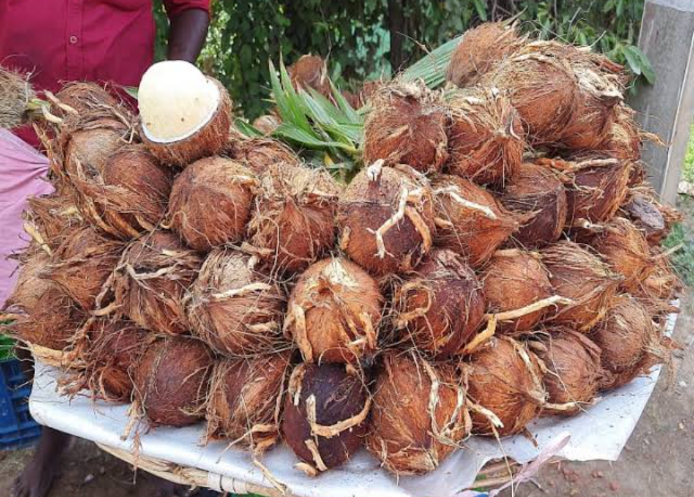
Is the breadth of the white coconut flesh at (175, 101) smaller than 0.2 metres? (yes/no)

yes

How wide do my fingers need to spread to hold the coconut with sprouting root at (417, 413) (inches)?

I'd say 4.4 inches.

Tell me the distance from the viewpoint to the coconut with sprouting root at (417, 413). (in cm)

The depth is 114.6 centimetres.

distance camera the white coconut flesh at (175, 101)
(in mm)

Close to 1218 millimetres.

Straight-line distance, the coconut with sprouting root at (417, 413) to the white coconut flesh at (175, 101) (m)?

Around 0.458 metres.

